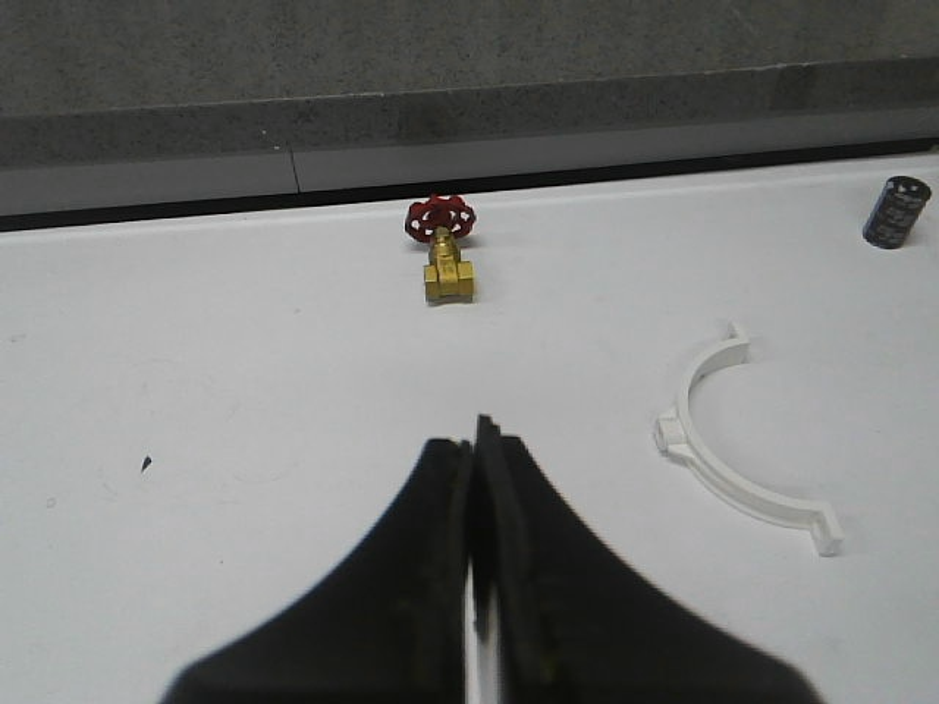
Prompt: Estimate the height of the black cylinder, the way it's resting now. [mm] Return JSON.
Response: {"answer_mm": 50}

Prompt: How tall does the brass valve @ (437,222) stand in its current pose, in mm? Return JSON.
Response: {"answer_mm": 38}

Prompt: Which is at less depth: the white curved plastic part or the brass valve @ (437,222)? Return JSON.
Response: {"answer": "white curved plastic part"}

